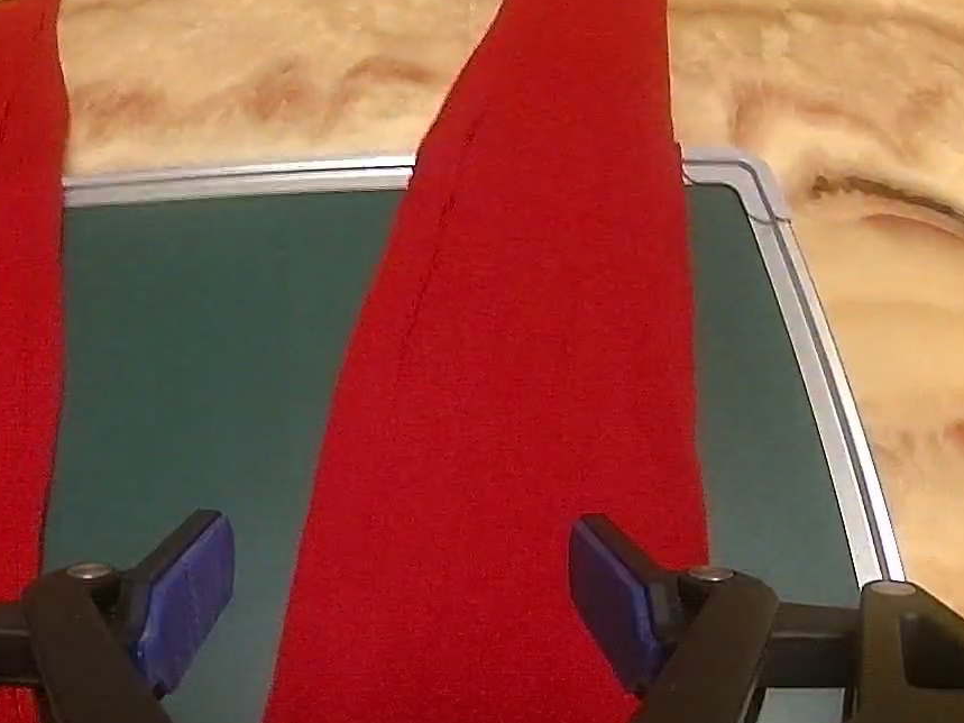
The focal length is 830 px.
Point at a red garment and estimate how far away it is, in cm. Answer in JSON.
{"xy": [519, 375], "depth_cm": 30.3}
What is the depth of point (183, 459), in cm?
29.0
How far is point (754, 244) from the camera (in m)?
0.34
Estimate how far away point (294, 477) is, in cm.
28.5
